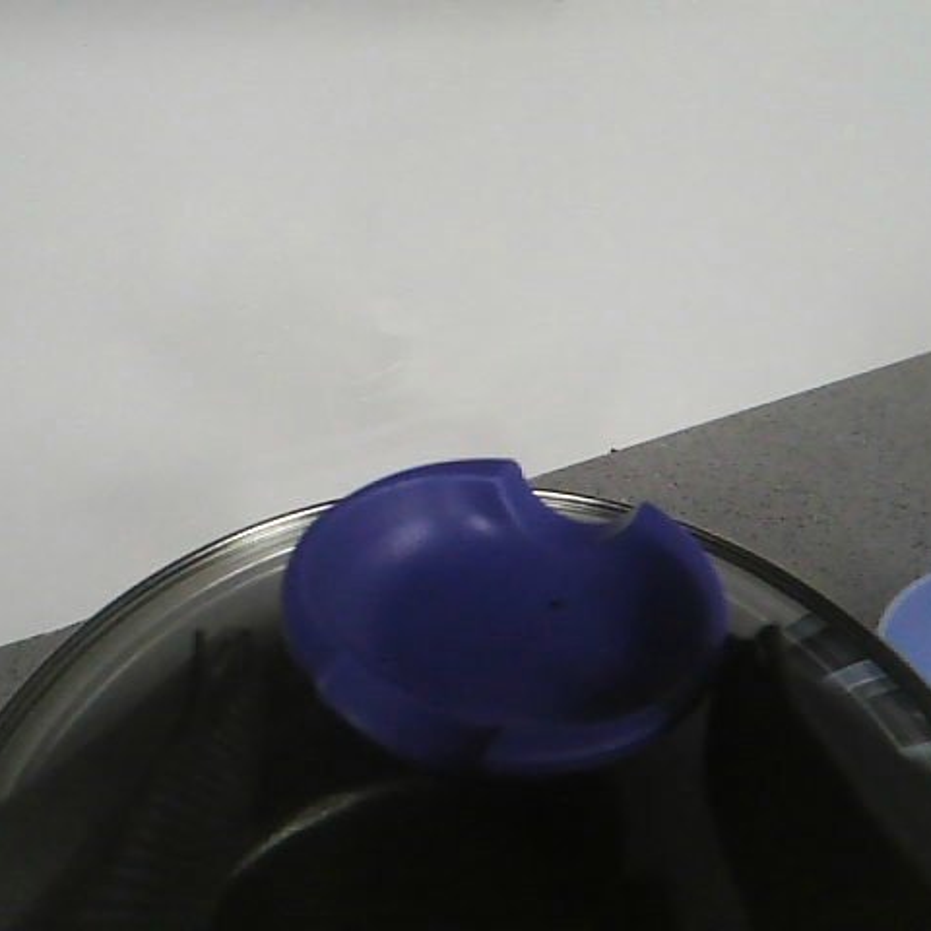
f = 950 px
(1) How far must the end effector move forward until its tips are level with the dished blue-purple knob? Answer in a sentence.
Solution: In the gripper's forward direction, the gap from the tips to the dished blue-purple knob measures 1 centimeter.
